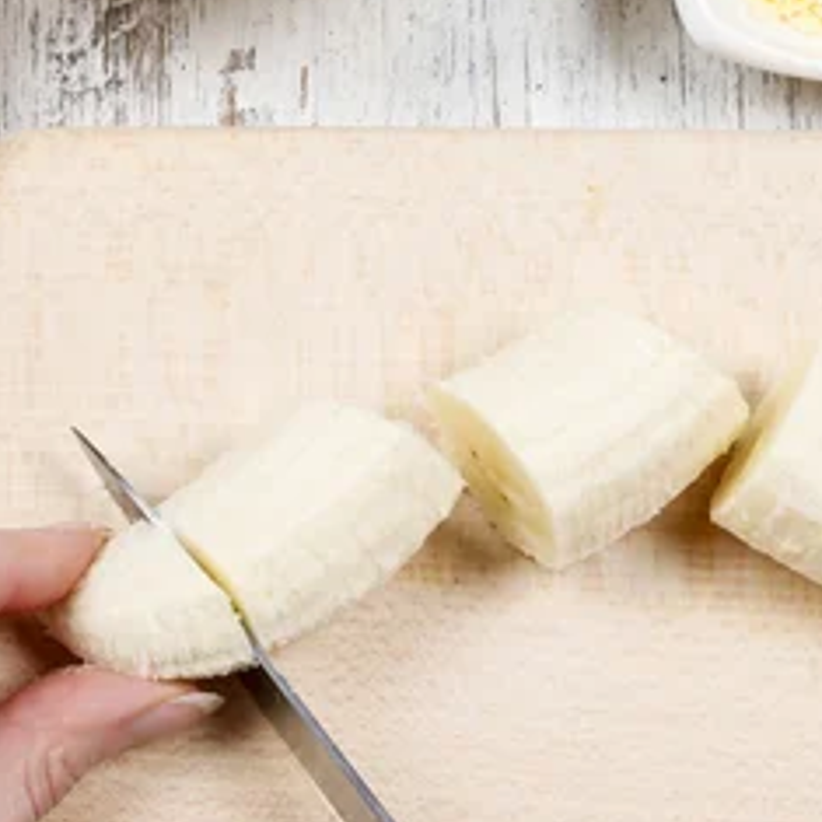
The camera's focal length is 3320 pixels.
I need the width of the banana slice seen at (264, 547). Measure in m. Return JSON. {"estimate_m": 0.029}
Longest side of the banana slice seen at (264, 547) — how long? Measure in m. Return JSON. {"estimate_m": 0.063}
how far away is the wooden cutting board seen at (494, 638) from the banana slice seen at (264, 547)
Measure in m. Return JSON. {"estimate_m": 0.048}
what depth is the banana slice seen at (264, 547) at
Measure in m. Return JSON. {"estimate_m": 0.501}
